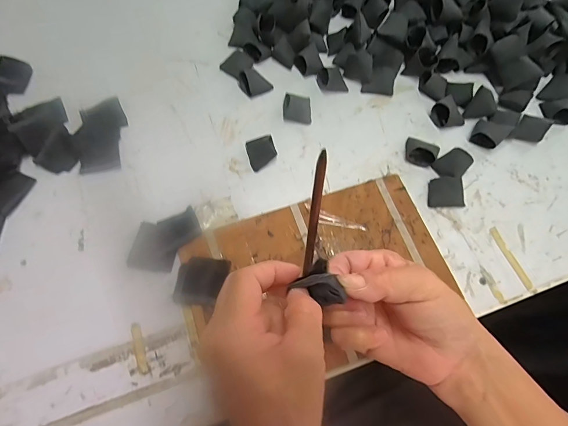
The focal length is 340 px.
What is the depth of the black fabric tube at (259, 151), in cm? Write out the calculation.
Endpoints: (248, 141), (258, 171)
Physical size ≈ 4.0 cm
Size in the image = √((258 − 248)² + (171 − 141)²) = 32 px
Distance = focal length × physical size / size in the image = 340 × 4.0 / 32 = 42.5 cm
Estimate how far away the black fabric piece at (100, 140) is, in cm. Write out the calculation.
Endpoints: (101, 101), (101, 171)
Physical size ≈ 9.1 cm
Size in the image = 171 − 101 = 70 px
Distance = focal length × physical size / size in the image = 340 × 9.1 / 70 = 44.2 cm
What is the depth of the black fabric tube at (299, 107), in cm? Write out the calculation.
Endpoints: (297, 94), (297, 123)
Physical size ≈ 3.8 cm
Size in the image = 123 − 94 = 29 px
Distance = focal length × physical size / size in the image = 340 × 3.8 / 29 = 44.6 cm
